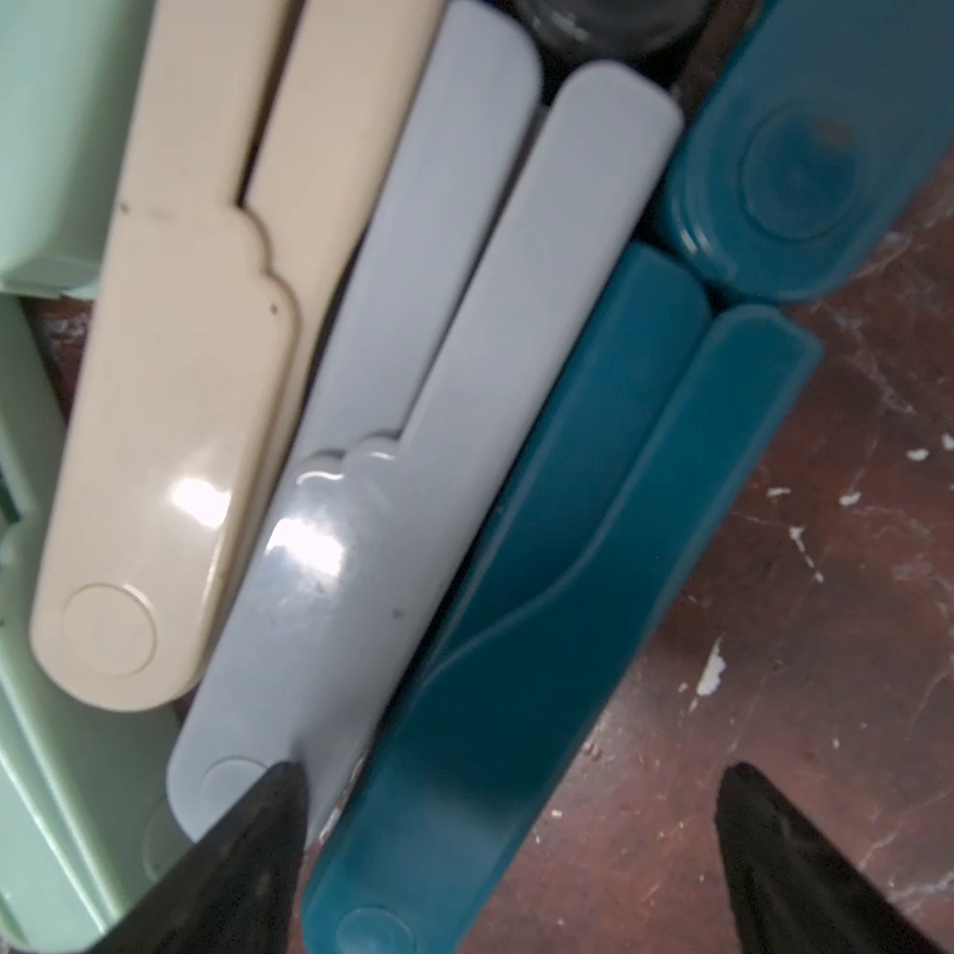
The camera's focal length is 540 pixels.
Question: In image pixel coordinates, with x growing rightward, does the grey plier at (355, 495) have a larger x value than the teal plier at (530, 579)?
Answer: no

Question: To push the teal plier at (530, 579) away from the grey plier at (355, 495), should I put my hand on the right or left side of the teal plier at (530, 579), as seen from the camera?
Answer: left

